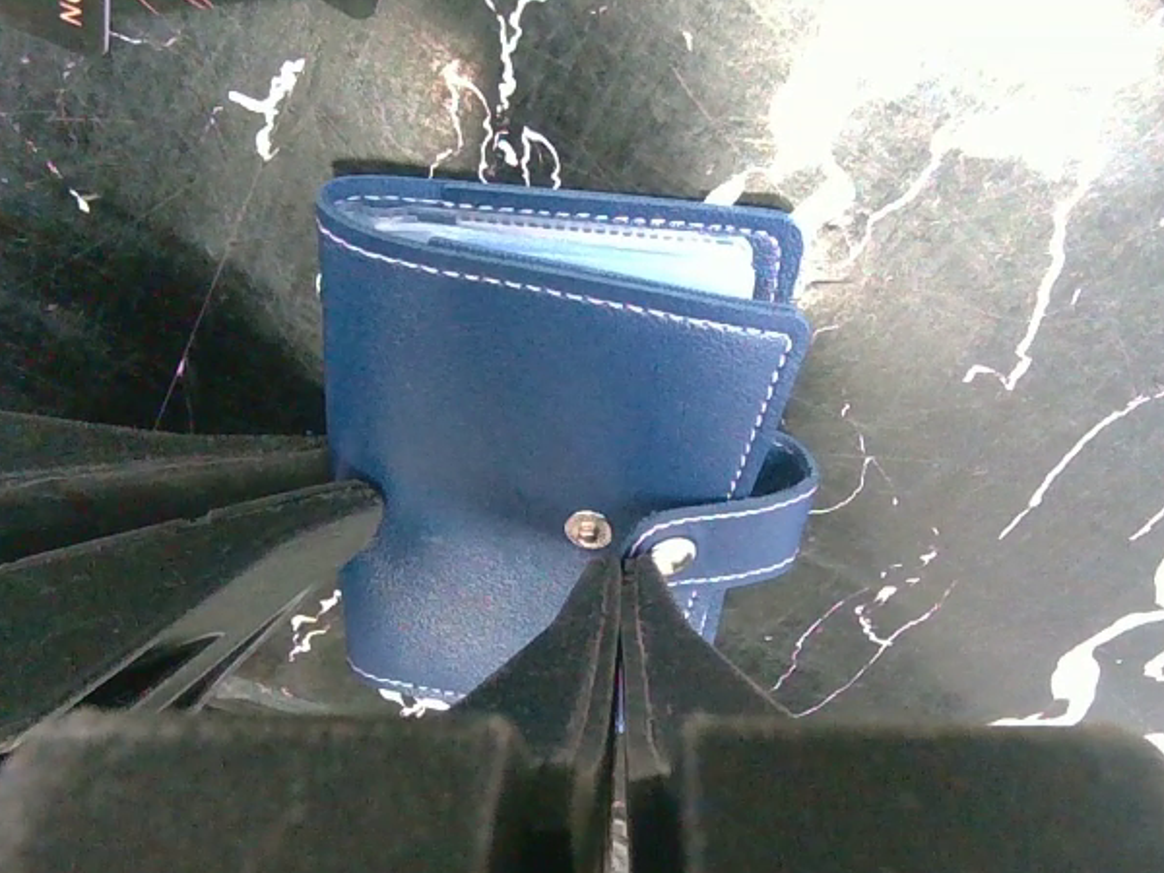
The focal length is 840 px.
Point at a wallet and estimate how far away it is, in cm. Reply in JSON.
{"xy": [565, 328], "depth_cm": 13.2}
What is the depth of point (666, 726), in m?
0.075
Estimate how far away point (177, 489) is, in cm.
13.6
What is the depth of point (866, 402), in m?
0.160
